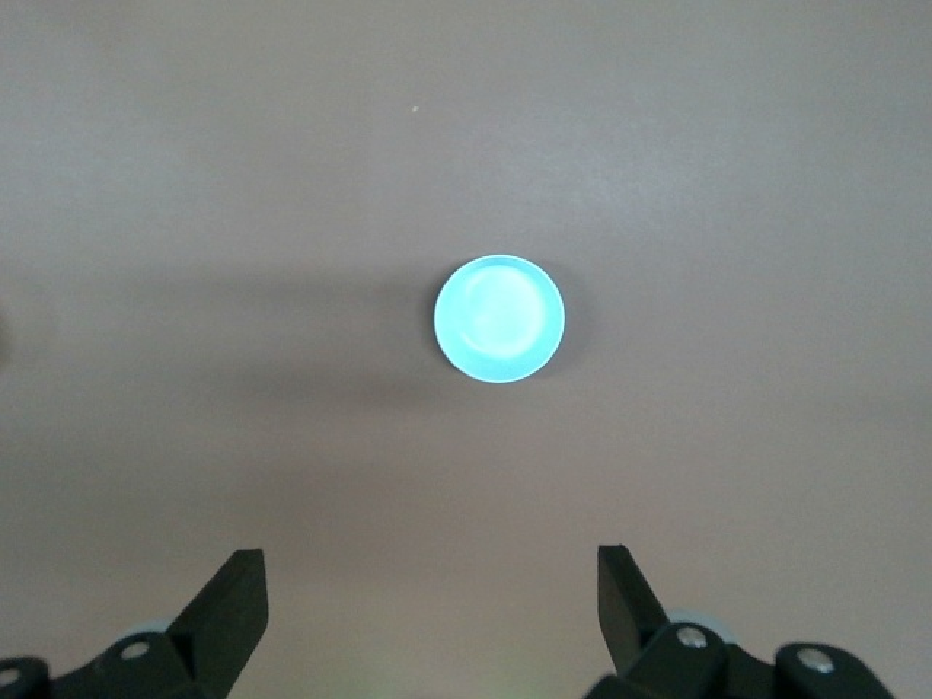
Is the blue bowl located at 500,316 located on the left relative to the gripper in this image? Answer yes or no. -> No.
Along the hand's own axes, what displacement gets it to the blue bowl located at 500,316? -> 4.5 cm to the right / 4.8 cm up / 40.4 cm forward.
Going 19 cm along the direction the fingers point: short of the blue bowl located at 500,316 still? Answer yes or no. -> Yes.
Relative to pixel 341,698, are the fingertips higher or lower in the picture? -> Higher.
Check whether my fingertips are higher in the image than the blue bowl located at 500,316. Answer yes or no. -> No.
